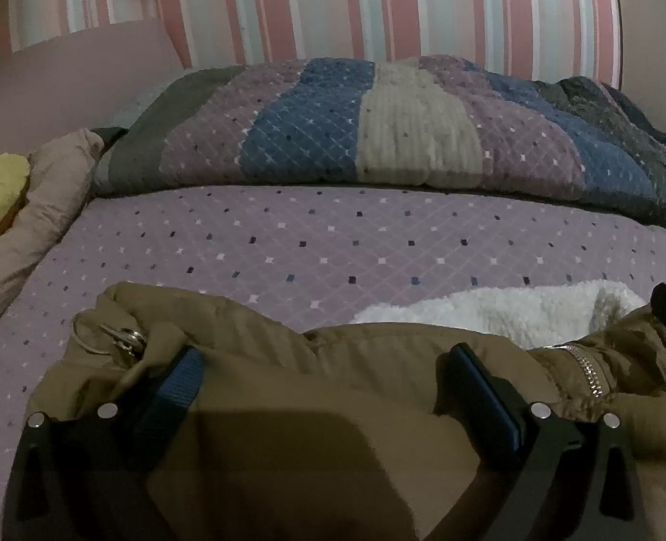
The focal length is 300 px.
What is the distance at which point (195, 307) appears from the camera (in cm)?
13.4

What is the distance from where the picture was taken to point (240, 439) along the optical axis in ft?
0.278

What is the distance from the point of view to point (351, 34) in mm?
1087

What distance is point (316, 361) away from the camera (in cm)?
13.0

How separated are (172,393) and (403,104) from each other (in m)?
0.442

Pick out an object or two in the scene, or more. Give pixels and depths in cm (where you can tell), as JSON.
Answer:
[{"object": "metal ring", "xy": [121, 339]}, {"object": "striped quilt", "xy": [372, 122], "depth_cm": 35.3}, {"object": "purple dotted bed cover", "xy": [276, 247], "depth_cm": 28.0}, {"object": "brown padded coat", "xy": [300, 440]}, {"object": "zipper", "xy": [587, 368]}]

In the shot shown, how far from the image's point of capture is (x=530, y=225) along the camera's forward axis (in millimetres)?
280

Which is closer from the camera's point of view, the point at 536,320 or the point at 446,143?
the point at 536,320

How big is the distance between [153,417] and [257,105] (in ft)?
1.571

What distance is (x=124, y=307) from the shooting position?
13.0cm

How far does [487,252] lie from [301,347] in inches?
8.18

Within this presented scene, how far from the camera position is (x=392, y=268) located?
0.818 ft

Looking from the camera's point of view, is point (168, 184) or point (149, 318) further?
point (168, 184)

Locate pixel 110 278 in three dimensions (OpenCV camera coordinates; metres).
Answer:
(-0.251, 0.009, 0.270)

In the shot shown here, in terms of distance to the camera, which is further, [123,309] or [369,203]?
[369,203]

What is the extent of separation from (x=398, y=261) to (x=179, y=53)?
64.97 inches

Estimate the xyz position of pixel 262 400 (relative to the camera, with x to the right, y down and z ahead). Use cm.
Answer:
(-2.5, 4.7, 9.8)

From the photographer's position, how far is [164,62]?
39.35 inches
